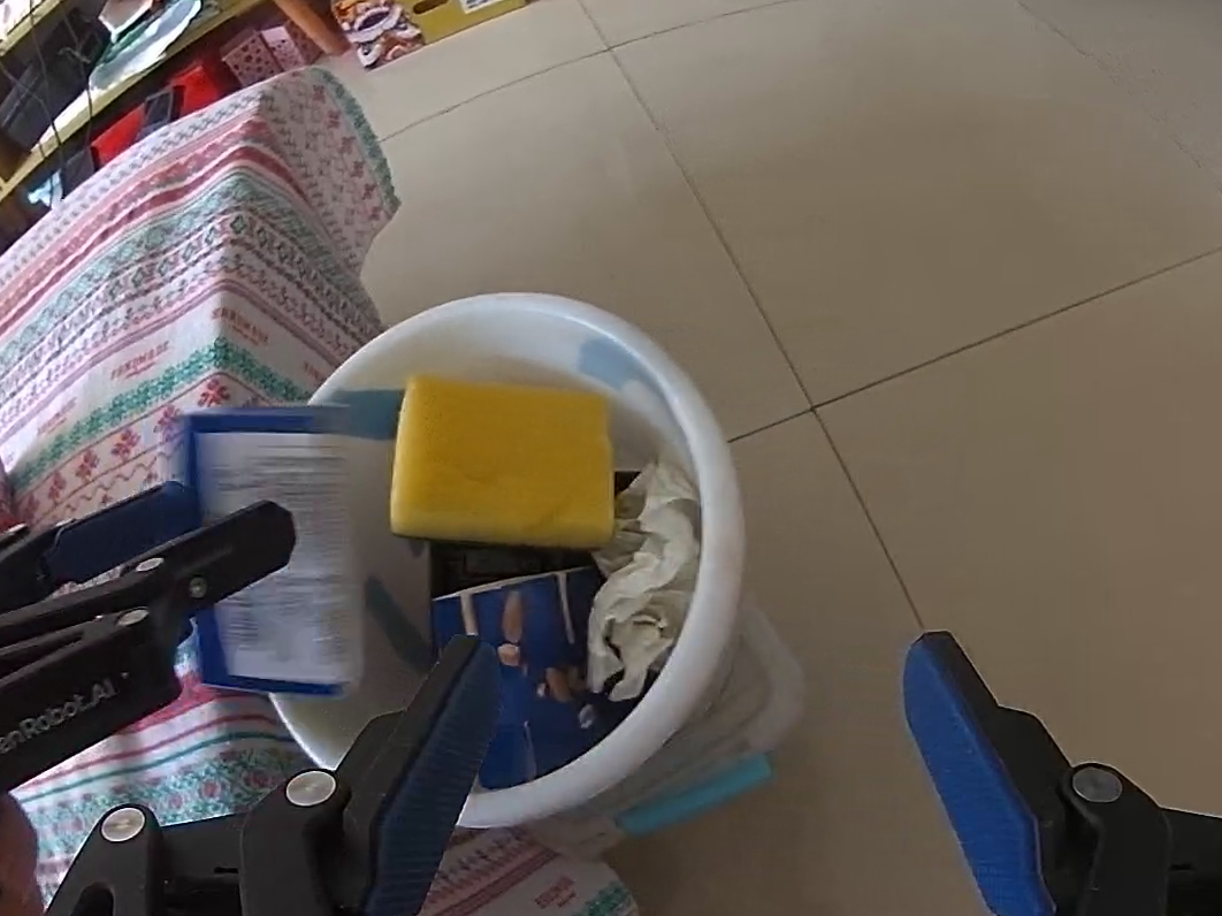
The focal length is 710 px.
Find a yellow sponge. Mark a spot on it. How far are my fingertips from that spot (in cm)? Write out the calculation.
Where the fingertips would meet: pixel (710, 658), depth ≈ 12.9 cm
Yellow sponge: pixel (511, 465), depth ≈ 26.2 cm
Ahead = object depth - fingertip depth = 26.2 - 12.9 = 13.3 cm
Right of the fingertips ≈ -7.4 cm
Down from the fingertips ≈ -3.6 cm
Total distance = √(ahead² + right² + down²) = √(13.3² + (-7.4)² + (-3.6)²) = 15.6 cm
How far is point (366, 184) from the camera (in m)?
0.518
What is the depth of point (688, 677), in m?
0.197
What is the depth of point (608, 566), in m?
0.276
